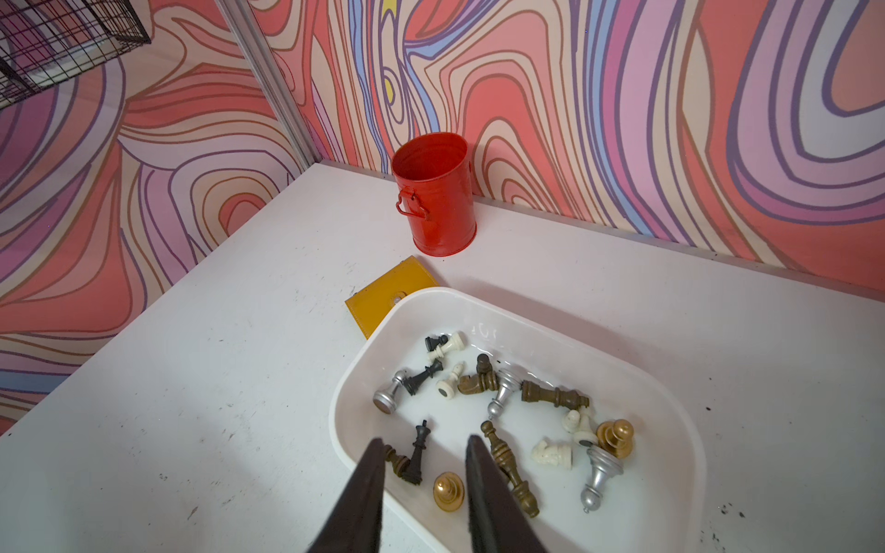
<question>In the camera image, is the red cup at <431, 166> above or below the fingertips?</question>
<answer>Above.</answer>
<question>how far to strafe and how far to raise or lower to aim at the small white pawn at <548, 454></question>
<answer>100mm right, 150mm down.</answer>
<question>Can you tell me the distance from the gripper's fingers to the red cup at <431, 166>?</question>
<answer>386mm.</answer>
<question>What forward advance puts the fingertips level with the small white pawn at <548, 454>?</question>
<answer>106mm.</answer>
